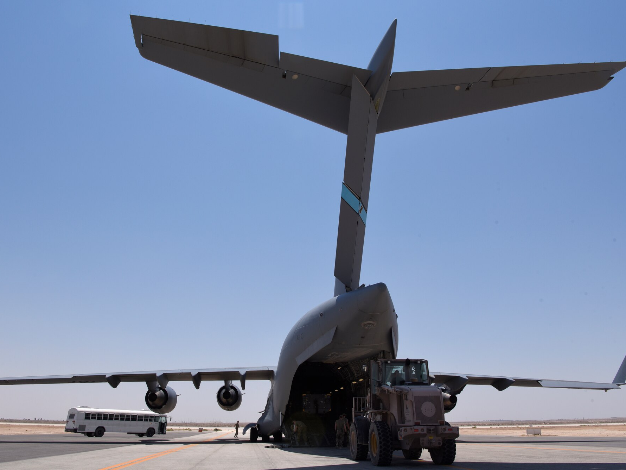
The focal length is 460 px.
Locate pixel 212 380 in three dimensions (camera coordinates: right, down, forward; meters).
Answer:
(-4.49, 6.49, 20.64)

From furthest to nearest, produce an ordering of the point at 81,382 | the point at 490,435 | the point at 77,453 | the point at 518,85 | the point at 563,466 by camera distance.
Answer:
the point at 490,435, the point at 81,382, the point at 77,453, the point at 518,85, the point at 563,466

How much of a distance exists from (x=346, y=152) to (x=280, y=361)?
281 inches

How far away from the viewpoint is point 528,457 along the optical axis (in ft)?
32.7

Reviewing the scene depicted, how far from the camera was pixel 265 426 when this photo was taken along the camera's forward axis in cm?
1727

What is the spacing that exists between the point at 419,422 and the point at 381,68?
21.3 ft

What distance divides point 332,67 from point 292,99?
102 cm

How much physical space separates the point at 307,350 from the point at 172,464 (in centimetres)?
443

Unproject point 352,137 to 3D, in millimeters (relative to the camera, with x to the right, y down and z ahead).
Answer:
(812, -2020, 9670)

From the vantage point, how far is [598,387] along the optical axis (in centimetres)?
2058

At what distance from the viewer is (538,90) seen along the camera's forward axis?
9.05 metres

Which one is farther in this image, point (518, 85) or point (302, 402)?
point (302, 402)

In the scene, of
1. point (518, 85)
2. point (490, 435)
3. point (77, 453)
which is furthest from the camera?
point (490, 435)

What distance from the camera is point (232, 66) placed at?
334 inches

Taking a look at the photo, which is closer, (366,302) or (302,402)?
(366,302)

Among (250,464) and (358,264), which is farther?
(358,264)

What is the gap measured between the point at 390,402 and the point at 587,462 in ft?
11.6

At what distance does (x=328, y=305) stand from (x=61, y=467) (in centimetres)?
603

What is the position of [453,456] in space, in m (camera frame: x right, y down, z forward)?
(2.48, 3.92, 8.28)

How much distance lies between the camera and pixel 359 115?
946 cm

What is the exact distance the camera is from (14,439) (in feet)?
65.1

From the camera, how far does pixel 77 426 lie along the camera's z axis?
2684 centimetres

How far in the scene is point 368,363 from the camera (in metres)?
12.8
